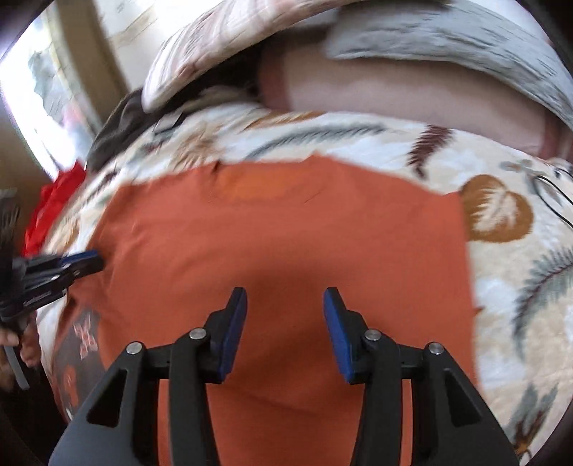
How far is the spot at pixel 143,184 from me, looking through this camera? Answer in a sentence.
Answer:
From the look of it, the spot at pixel 143,184 is 30 centimetres from the camera.
Can you tell how far the spot at pixel 280,194 is from the camera? Answer in a sentence.
Answer:
Along the camera's viewing axis, the spot at pixel 280,194 is 24 centimetres out.
What's the distance to the spot at pixel 295,77 from the camera position? Answer in a sentence.
Answer:
Seen from the camera, the spot at pixel 295,77 lies at a depth of 38 centimetres.
